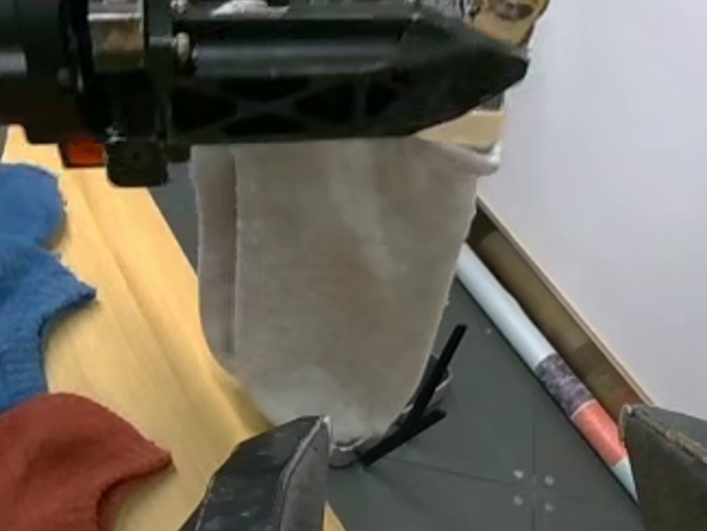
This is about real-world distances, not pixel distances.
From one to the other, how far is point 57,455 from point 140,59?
0.224m

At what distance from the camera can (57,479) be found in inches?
13.05

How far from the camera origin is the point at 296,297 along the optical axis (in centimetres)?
29.6

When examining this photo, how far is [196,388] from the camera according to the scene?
0.389 m

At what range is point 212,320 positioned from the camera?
32.0cm

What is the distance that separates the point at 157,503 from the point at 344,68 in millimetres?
228

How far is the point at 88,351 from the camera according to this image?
0.393m

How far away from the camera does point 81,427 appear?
351 millimetres

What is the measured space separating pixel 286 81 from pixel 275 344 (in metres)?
0.160

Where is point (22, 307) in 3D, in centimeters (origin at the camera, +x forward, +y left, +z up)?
(39.6, 15.0, -2.0)

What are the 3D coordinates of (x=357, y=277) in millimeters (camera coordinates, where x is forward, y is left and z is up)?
(286, -2, -5)

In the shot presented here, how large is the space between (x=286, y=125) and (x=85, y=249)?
11.56 inches

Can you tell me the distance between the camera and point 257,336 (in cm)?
31.2

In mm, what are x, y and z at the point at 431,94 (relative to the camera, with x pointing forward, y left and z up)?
(182, -17, 35)

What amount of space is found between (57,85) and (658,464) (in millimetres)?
133

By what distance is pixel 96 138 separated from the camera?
0.182 meters

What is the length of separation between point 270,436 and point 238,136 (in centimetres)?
9.9

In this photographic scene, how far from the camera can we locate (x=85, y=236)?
1.482 ft
